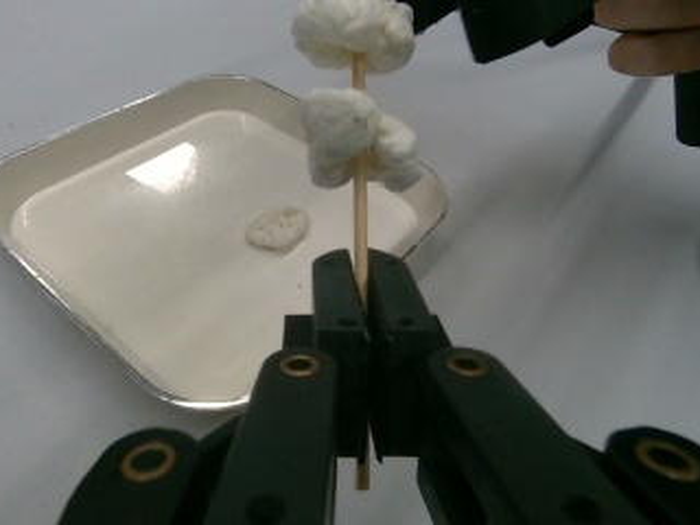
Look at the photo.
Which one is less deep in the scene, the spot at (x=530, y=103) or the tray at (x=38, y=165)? The tray at (x=38, y=165) is closer.
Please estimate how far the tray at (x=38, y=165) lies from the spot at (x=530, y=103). Somewhere around 28.5cm.
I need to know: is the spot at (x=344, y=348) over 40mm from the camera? yep
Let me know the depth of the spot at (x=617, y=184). 26.6cm, roughly.
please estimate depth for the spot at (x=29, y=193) Maybe 18.8cm.
